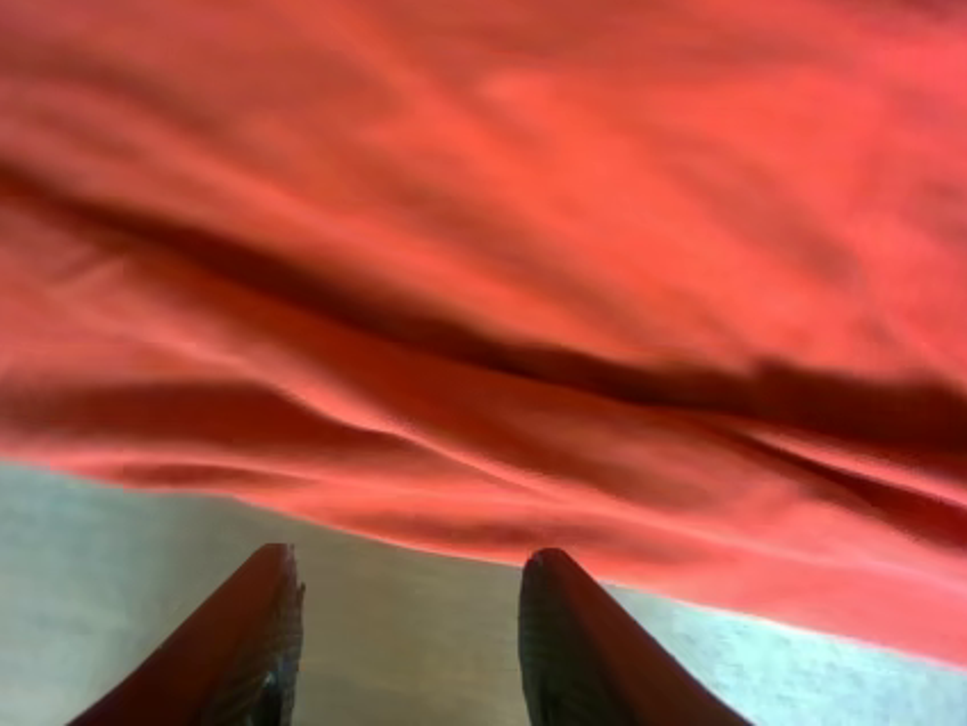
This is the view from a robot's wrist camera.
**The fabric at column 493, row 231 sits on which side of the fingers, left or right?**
right

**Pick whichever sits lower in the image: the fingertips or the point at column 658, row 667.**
the point at column 658, row 667

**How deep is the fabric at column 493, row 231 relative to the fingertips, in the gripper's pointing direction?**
4.8 inches

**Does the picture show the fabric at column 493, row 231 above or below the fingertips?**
above

